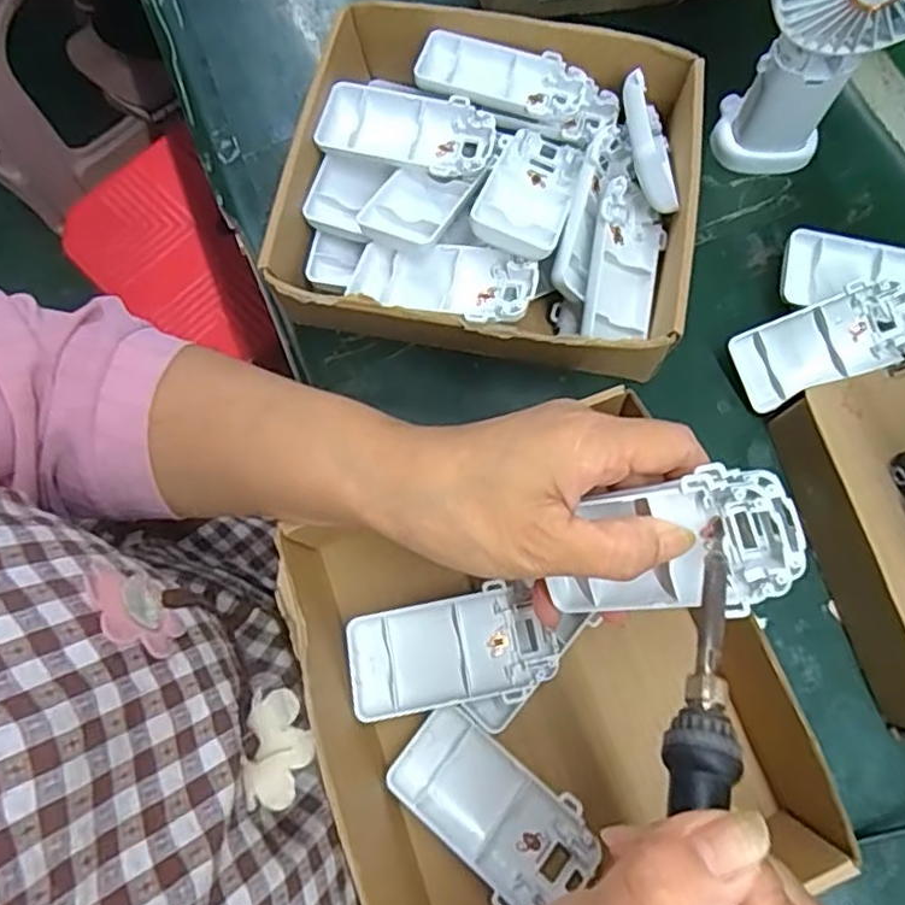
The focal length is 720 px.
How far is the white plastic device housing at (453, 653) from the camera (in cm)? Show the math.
Edge pixels: (348, 677), (558, 634)
True span ≈ 10.0 cm
Span in pixels = √((558 - 348)² + (677 - 634)²) = 214 px
Depth = focal length · true span / span in pixels = 720 · 10.0 / 214 = 33.6 cm
